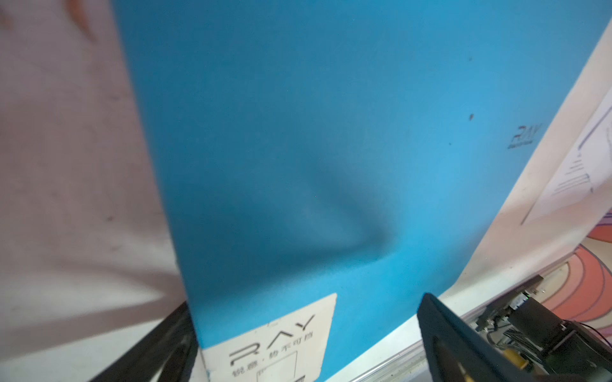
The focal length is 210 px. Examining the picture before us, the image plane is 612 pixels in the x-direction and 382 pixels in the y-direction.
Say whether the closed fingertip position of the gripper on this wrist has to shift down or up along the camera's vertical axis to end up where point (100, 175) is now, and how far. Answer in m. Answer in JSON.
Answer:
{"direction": "up", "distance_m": 0.054}

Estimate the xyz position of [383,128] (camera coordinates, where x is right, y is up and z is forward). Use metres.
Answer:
(0.025, 0.018, 0.069)

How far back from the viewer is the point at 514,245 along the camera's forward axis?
0.888 feet

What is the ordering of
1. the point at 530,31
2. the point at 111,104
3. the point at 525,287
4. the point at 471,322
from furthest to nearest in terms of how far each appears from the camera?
the point at 525,287 → the point at 471,322 → the point at 530,31 → the point at 111,104

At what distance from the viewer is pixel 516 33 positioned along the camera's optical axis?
0.249ft

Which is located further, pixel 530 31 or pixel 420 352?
pixel 420 352

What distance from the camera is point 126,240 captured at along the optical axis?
2.77 inches

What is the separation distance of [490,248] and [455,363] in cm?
20.9

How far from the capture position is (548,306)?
0.60m

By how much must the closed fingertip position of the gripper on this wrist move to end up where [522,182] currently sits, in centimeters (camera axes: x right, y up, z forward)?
(17.9, 5.5, 8.2)

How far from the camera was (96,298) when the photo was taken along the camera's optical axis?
0.07 meters

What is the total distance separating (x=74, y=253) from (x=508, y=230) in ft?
1.09

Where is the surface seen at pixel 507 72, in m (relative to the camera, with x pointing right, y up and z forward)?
(0.078, 0.042, 0.084)

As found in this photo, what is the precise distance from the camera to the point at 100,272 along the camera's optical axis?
0.07 m

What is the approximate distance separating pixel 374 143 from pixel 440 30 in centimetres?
3.4

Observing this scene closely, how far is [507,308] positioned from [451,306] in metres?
0.25

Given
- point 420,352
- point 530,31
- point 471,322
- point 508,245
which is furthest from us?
point 471,322

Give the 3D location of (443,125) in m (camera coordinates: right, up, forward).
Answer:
(0.051, 0.022, 0.080)

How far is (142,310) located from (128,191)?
0.05 metres

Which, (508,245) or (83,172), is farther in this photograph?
(508,245)

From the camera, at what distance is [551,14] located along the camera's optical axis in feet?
0.26

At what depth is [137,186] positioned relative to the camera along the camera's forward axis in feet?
0.21

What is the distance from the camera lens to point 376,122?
66mm

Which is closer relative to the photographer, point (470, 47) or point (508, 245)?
point (470, 47)

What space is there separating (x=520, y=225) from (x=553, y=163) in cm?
7.9

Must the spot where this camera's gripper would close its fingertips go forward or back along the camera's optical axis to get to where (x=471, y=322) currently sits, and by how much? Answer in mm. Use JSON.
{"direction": "forward", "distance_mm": 287}

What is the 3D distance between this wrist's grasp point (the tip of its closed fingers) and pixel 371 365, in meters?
0.22
